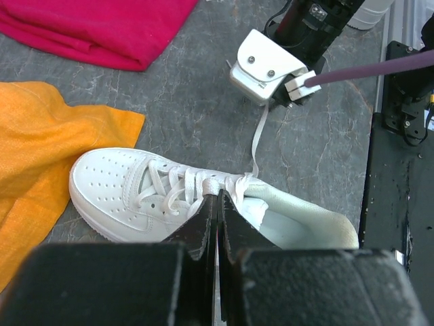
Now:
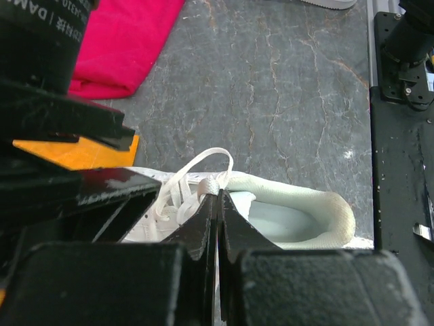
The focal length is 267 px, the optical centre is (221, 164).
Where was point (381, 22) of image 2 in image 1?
[393, 51]
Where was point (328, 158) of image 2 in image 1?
[326, 174]
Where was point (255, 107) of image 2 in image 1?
[265, 110]
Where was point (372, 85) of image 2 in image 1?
[376, 111]
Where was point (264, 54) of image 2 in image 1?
hidden
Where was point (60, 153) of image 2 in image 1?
[62, 120]
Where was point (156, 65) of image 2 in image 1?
[172, 44]
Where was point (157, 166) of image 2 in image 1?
[160, 152]
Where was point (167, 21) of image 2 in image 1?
out of view
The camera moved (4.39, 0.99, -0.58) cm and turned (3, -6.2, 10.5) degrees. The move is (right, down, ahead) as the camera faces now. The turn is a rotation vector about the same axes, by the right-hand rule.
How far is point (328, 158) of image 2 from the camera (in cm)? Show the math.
In image 1: (326, 174)
Lens distortion: small
Without the rotation = (326, 174) rotated by (-3, 6.2, -10.5) degrees = (362, 166)
Shift in x = 362 − 328 = 34 px
Pixels from centre = 362 − 221 = 141 px
Depth = (focal length × move right − pixels from centre × move ahead) ÷ shift = (267 × 4.39 − 141 × (-0.58)) ÷ 34 = (1172.13 − (-81.78)) ÷ 34 = 1253.91 ÷ 34 = 36.9 cm
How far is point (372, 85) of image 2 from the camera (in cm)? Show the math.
In image 1: (376, 111)
Lens distortion: small
Without the rotation = (376, 111) rotated by (-3, 6.2, -10.5) degrees = (403, 91)
Shift in x = 403 − 372 = 31 px
Pixels from centre = 403 − 221 = 182 px
Depth = (focal length × move right − pixels from centre × move ahead) ÷ shift = (267 × 4.39 − 182 × (-0.58)) ÷ 31 = (1172.13 − (-105.56)) ÷ 31 = 1277.69 ÷ 31 = 41.2 cm
